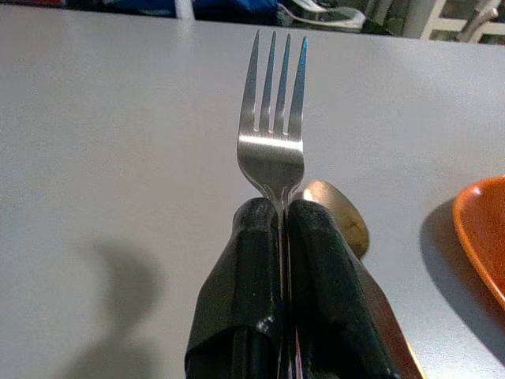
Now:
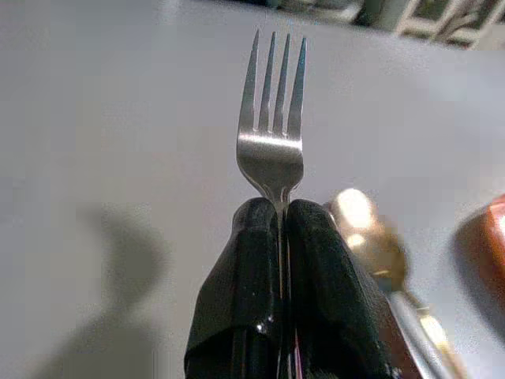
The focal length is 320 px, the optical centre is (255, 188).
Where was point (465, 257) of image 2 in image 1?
[432, 240]
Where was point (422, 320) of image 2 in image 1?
hidden
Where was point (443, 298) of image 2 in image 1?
[401, 274]
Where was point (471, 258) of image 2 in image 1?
[438, 241]
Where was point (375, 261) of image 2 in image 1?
hidden
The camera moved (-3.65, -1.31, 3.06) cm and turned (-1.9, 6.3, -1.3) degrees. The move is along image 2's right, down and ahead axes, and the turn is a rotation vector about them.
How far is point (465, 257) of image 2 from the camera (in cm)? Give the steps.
Match in image 1: (432, 240)
Lens distortion: small
Without the rotation = (432, 240) rotated by (1.9, -6.3, 1.3) degrees = (387, 230)
Parallax in x = 387 - 465 = -78 px
Pixels from centre = 387 - 255 = 132 px
Depth = (focal length × move right - pixels from centre × move ahead) / parallax = (320 × (-3.65) - 132 × 3.06) / (-78) = (-1168 - 403.92) / (-78) = -1571.92 / (-78) = 20.2 cm
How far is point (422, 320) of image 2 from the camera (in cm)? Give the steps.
Match in image 1: hidden, so can't triangulate
Depth by eye ≈ 15.9 cm
